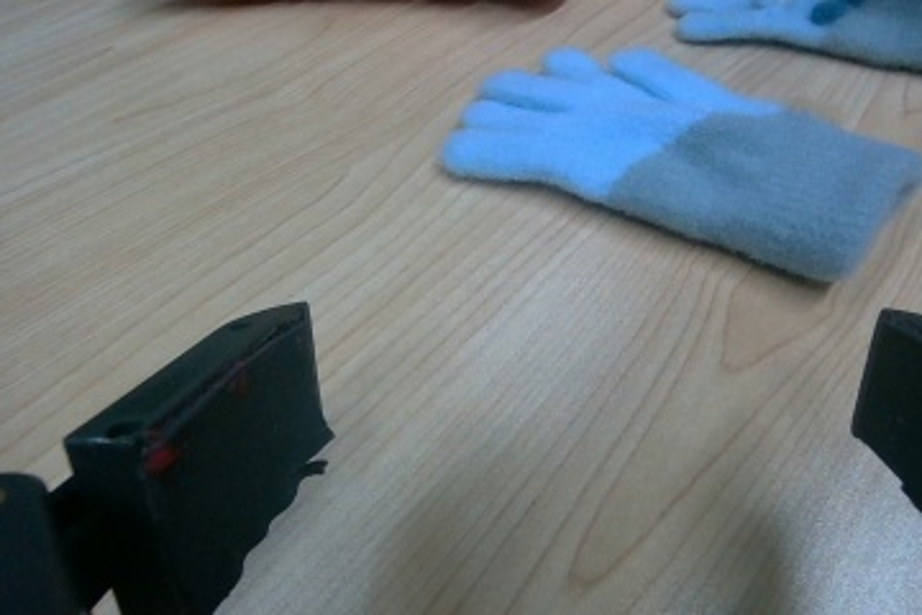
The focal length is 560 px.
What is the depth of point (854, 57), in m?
0.21
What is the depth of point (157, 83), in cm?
21.9
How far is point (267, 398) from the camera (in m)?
0.08
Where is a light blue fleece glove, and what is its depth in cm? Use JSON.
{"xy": [700, 160], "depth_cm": 15.6}
